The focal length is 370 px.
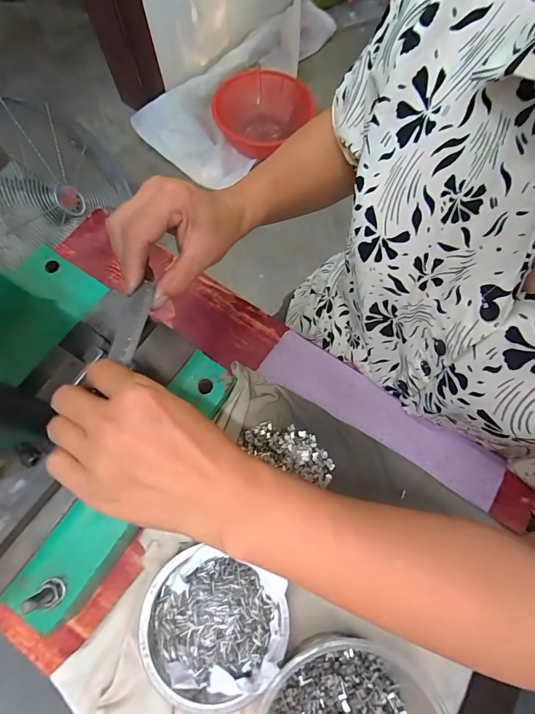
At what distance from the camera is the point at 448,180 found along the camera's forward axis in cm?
23.0

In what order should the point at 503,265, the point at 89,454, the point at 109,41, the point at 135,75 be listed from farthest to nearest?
the point at 135,75 → the point at 109,41 → the point at 503,265 → the point at 89,454

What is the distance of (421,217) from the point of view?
0.250 meters

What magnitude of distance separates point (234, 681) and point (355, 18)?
2425mm

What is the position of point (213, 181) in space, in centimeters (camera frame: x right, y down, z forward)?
(-20.4, -66.1, 138.4)

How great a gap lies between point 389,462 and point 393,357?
111 mm

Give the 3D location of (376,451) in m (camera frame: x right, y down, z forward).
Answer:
(0.112, 0.097, 0.377)

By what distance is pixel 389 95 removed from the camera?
0.796 feet

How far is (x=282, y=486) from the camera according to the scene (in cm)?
19.8

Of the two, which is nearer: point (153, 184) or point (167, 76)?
point (153, 184)

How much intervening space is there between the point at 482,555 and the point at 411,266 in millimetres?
185

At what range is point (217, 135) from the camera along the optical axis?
4.640ft

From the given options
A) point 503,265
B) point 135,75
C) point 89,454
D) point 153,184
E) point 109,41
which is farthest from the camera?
point 135,75

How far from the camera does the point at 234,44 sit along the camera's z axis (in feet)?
5.249

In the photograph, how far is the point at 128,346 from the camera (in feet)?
0.860

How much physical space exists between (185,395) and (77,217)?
837 millimetres

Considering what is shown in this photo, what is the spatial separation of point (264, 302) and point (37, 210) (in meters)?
0.686

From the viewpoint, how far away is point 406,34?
221 millimetres

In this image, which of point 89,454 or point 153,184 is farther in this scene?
point 153,184

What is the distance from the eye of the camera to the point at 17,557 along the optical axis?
29.4 centimetres

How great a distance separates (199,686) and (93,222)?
501 millimetres

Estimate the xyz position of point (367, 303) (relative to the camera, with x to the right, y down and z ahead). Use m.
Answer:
(0.086, -0.047, 0.318)

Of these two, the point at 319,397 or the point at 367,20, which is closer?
the point at 319,397
